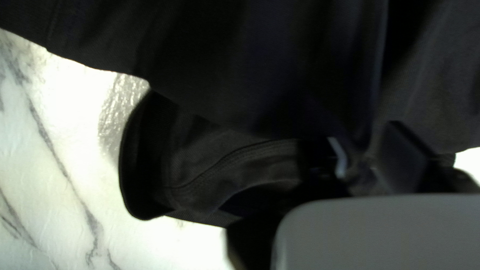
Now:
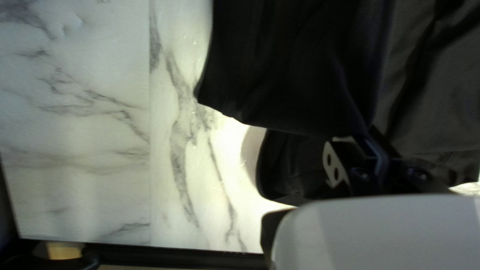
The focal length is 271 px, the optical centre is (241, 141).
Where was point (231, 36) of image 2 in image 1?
out of view
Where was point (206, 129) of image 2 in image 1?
[20, 80]
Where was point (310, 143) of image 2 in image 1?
[218, 126]
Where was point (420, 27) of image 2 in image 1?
out of view
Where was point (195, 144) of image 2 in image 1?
[1, 108]
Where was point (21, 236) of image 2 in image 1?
out of view
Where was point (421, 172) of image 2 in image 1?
on the gripper
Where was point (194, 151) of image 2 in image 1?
[3, 123]
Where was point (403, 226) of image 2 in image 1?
on the gripper
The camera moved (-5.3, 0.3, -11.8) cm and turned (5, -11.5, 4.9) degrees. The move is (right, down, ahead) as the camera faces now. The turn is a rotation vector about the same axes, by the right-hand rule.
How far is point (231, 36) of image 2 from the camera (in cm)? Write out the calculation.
In image 1: out of view, so can't triangulate
Estimated depth ≈ 23.9 cm
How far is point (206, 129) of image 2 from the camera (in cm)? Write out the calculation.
In image 1: (20, 80)
Lens distortion: small
Without the rotation = (20, 80) rotated by (-5, 11.5, -4.9) degrees = (98, 125)
Shift in x = 98 - 206 = -108 px
Pixels from centre = 98 - 241 = -143 px
Depth = (focal length * move right - pixels from centre * move ahead) / shift = (271 * (-5.3) - (-143) * (-11.8)) / (-108) = (-1436.3 - 1687.4) / (-108) = -3123.7 / (-108) = 28.9 cm
